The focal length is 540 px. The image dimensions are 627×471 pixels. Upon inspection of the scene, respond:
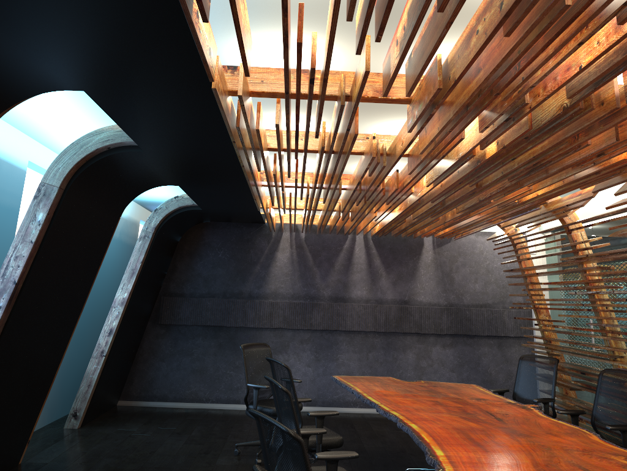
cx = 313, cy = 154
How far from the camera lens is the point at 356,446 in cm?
684

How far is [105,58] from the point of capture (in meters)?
3.01

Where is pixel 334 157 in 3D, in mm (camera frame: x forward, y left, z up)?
(4820, -190, -22)

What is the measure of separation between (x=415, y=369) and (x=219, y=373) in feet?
10.8

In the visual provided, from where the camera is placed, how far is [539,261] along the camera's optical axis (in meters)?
9.57

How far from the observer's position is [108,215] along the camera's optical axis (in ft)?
19.5

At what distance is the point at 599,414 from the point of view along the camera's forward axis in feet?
17.1

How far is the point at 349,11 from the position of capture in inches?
86.6

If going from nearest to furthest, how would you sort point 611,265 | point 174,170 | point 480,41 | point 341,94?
1. point 480,41
2. point 341,94
3. point 174,170
4. point 611,265

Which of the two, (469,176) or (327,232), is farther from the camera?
(327,232)

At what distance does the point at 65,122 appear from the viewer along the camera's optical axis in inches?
233

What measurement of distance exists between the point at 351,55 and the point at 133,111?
5.41 ft

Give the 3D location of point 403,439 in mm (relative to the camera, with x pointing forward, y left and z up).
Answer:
(7262, -1213, -3843)

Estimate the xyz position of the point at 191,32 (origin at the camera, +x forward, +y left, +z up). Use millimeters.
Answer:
(2425, 549, 553)

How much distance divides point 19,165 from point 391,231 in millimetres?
5511

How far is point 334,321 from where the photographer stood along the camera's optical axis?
9231 mm

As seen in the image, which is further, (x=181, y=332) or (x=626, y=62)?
(x=181, y=332)

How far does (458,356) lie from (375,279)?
1888 millimetres

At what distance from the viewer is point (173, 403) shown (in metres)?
8.81

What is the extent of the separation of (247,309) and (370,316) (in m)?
2.11

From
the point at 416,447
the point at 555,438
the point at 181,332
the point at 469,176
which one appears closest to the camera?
the point at 555,438

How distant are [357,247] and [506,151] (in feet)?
19.0

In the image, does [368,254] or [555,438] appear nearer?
[555,438]
